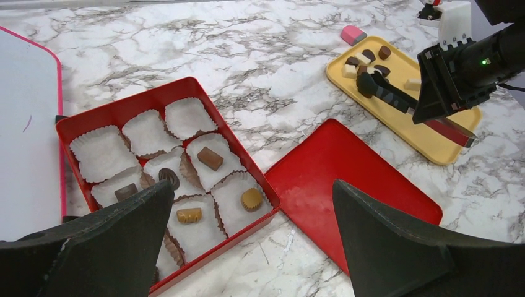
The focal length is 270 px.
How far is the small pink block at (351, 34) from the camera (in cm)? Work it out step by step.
Actual size ≈ 4.9 cm
Endpoints: (344, 28), (360, 41)
Apparent size = √((360 − 344)² + (41 − 28)²) = 21 px
Distance = focal length × actual size ÷ apparent size = 270 × 4.9 ÷ 21 = 63.0 cm
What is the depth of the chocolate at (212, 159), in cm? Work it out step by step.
Actual size ≈ 3.8 cm
Endpoints: (199, 151), (220, 165)
Apparent size = √((220 − 199)² + (165 − 151)²) = 25 px
Distance = focal length × actual size ÷ apparent size = 270 × 3.8 ÷ 25 = 41.0 cm
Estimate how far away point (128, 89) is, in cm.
45.9
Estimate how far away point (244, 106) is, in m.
0.49
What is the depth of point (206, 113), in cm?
43.1
